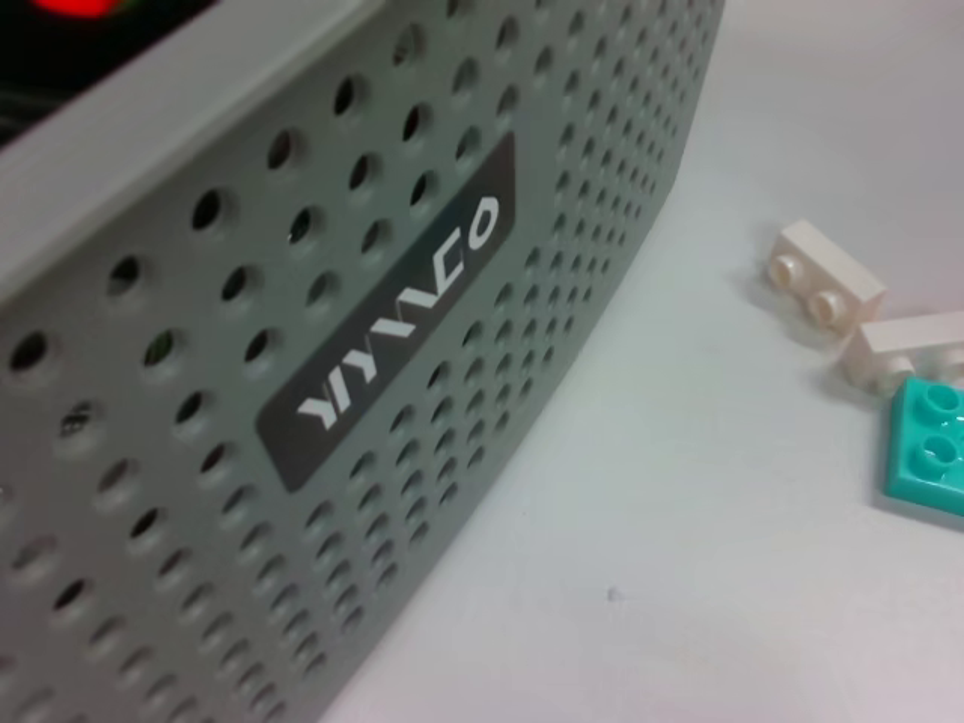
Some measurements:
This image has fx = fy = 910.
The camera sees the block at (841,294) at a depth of 25 centimetres.
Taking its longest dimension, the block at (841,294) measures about 3 centimetres.
